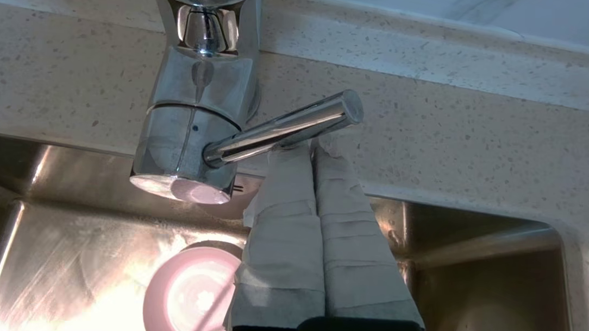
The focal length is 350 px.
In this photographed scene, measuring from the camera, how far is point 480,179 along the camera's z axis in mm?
268

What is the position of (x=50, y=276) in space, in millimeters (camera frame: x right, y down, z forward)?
(-275, 125, 373)

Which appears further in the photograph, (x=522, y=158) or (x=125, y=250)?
(x=125, y=250)

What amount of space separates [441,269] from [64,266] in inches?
16.79

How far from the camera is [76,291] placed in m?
0.37

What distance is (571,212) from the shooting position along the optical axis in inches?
10.46

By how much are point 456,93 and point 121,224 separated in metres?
0.38

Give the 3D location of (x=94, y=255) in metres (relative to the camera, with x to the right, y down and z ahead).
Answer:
(-0.232, 0.104, 0.388)

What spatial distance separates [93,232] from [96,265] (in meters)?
0.04

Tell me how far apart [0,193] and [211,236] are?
22.7 cm

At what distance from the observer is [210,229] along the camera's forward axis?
0.42 m

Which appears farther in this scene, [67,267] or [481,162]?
[67,267]

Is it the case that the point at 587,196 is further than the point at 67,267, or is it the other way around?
the point at 67,267

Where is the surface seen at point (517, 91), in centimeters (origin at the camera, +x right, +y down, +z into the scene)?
(18.7, -6.2, 30.4)

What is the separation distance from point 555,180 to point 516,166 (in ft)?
0.10

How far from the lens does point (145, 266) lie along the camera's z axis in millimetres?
393

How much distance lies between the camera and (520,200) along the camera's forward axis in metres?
0.27

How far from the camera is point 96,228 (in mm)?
398

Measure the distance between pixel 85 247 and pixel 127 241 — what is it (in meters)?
0.05

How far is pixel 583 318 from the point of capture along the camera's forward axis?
0.25 metres

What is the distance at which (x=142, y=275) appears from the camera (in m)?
0.39
